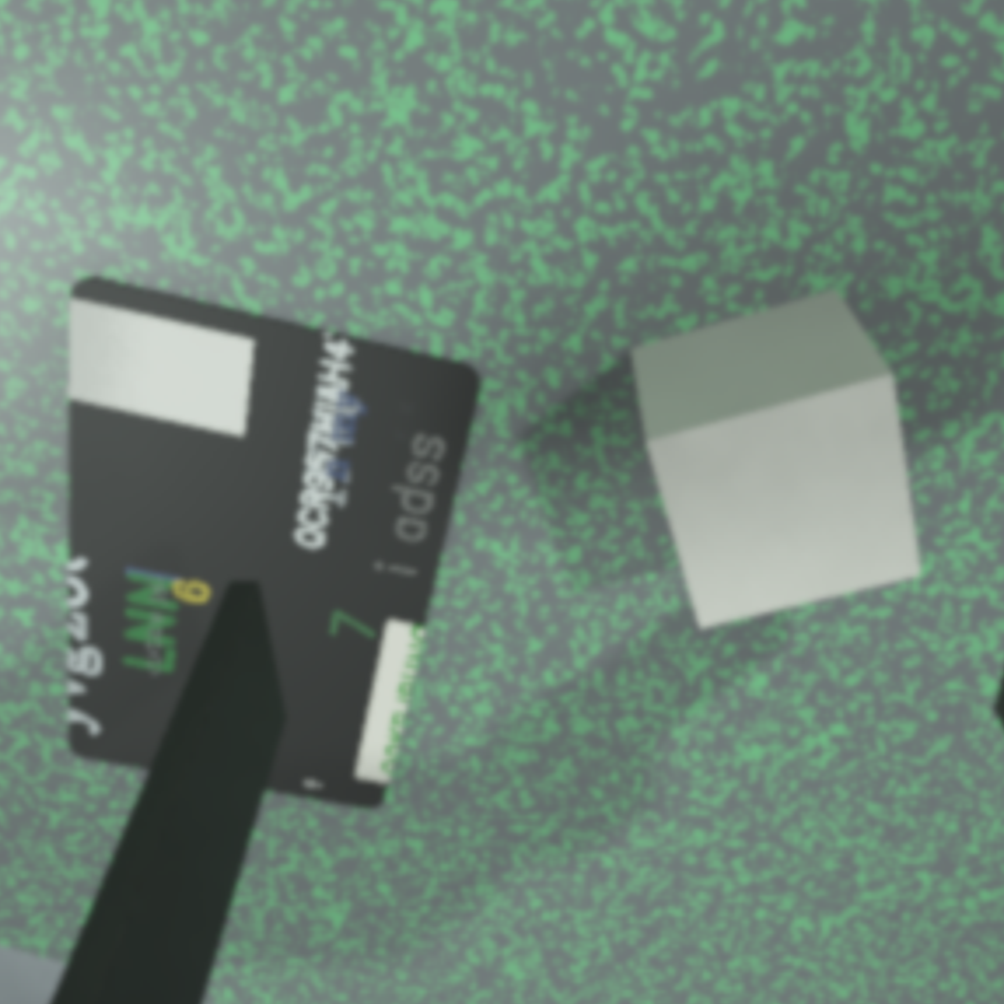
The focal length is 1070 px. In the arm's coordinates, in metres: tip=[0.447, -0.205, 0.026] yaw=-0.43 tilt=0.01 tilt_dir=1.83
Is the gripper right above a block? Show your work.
Block: at (778, 460)
Spot straight below the gripper: (623, 489)
Gap right in the picture ~ 0.016 m
Gap up in the picture ~ 0.018 m
Picture right, in the arm's axes = (cos(yaw), sin(yaw)) = (cos(-0.43), sin(-0.43)) = (0.909, -0.417)
Picture up, in the arm's axes = (-sin(yaw), cos(yaw)) = (0.417, 0.909)
Move = gap right * picture right + gap up * picture up = 0.016 * (0.909, -0.417) + 0.018 * (0.417, 0.909) = (0.022, 0.010) m
Target = tip + move = (0.447, -0.205) + (0.022, 0.010) = (0.469, -0.195) m
Distance to move = sqrt(0.022**2 + 0.010**2) = 0.024 m
Lined up (within 0.02 m)? 0.024 >= 0.02, so no
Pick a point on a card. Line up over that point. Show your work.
Card: at (264, 495)
Spot straight below the gripper: (623, 489)
Gap right in the picture ~ -0.051 m
Gap up in the picture ~ -0.001 m
Picture right, in the arm's axes = (cos(yaw), sin(yaw)) = (cos(-0.43), sin(-0.43)) = (0.909, -0.417)
Picture up, in the arm's axes = (-sin(yaw), cos(yaw)) = (0.417, 0.909)
Move = gap right * picture right + gap up * picture up = -0.051 * (0.909, -0.417) + (-0.001) * (0.417, 0.909) = (-0.047, 0.020) m
Target = tip + move = (0.447, -0.205) + (-0.047, 0.020) = (0.400, -0.185) m
Distance to move = sqrt((-0.047)**2 + 0.020**2) = 0.051 m
Lined up before moving (within 0.02 m)? 0.051 >= 0.02, so no
